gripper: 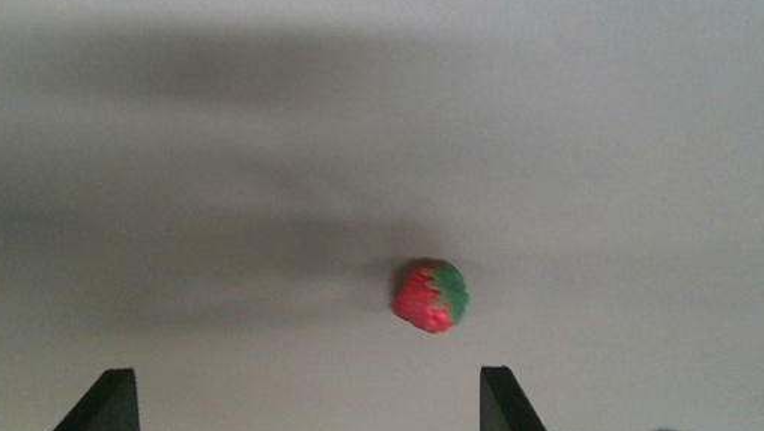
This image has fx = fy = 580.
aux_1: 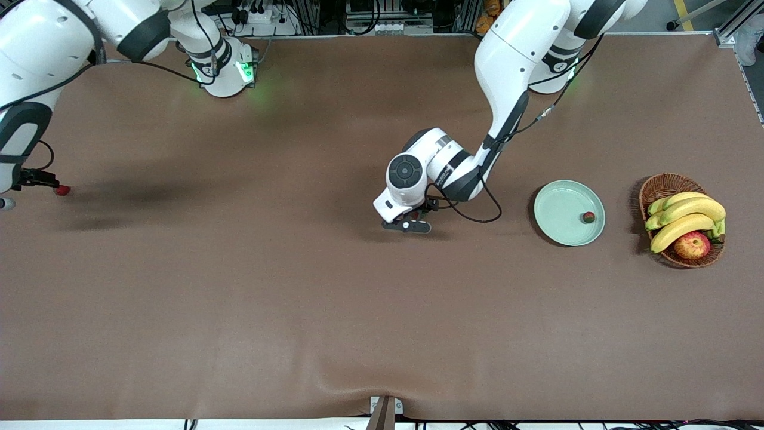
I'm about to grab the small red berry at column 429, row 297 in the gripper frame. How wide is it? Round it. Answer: ~3cm
